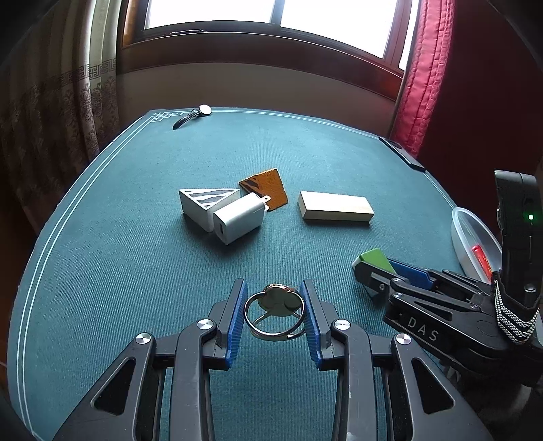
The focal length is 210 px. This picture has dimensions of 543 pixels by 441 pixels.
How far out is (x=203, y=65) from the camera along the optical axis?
49.2 cm

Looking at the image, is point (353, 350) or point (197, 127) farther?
point (197, 127)

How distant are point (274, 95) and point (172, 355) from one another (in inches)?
28.48

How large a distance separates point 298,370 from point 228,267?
0.326ft

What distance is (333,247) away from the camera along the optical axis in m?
0.20

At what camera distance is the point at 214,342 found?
0.07 metres

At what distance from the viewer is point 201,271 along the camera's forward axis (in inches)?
6.44

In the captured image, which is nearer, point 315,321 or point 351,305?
point 315,321

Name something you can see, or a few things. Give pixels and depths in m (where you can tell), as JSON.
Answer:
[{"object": "striped wedge", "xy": [204, 204], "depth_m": 0.172}, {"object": "green tabletop", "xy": [136, 271], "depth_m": 0.150}, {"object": "metal ring", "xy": [274, 314]}]

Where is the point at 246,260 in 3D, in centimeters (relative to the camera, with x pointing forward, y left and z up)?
(17.8, 2.2, -2.6)

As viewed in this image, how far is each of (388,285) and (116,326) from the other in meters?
0.21

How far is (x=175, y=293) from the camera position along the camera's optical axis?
0.15 metres

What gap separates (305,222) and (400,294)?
13.3cm

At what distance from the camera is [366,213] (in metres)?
0.23

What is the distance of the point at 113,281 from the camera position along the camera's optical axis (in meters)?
0.14

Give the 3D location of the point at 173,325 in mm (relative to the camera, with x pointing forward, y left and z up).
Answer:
(129, 72, -70)

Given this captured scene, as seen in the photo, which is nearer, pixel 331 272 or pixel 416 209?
pixel 331 272

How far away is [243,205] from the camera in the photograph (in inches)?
7.03
